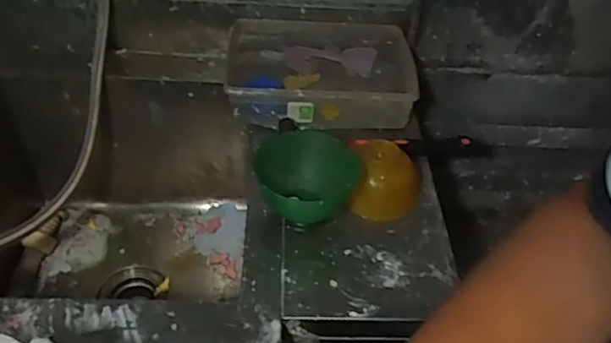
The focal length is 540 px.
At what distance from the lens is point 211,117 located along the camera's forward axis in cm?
89.4

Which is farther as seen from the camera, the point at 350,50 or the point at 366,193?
the point at 350,50

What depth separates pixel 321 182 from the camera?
0.67 metres

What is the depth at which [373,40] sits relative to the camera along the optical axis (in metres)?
0.87

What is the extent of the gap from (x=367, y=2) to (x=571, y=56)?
34.3 centimetres

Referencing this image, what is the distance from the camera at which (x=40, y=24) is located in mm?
839

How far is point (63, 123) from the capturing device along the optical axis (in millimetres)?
866

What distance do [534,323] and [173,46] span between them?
695 millimetres

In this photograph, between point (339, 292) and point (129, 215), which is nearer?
point (339, 292)

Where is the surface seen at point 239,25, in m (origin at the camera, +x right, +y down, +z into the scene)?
(-0.100, -0.223, 0.832)

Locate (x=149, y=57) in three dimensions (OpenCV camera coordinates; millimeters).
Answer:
(-249, -183, 869)

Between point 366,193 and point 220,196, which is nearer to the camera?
point 366,193

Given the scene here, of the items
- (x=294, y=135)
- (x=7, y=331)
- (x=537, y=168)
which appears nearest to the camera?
(x=7, y=331)

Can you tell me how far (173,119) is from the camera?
893mm

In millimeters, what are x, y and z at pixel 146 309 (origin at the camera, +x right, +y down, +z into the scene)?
(-162, 141, 556)

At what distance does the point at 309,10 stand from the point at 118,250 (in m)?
0.52

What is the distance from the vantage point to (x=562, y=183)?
1.06 metres

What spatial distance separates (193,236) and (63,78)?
34.8 centimetres

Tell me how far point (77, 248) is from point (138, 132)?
0.775ft

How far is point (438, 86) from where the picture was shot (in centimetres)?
88.7

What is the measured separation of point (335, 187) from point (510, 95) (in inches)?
16.16

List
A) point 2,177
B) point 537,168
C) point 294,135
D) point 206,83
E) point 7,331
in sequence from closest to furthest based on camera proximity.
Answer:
point 7,331, point 294,135, point 206,83, point 2,177, point 537,168

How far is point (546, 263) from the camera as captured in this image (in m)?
0.36
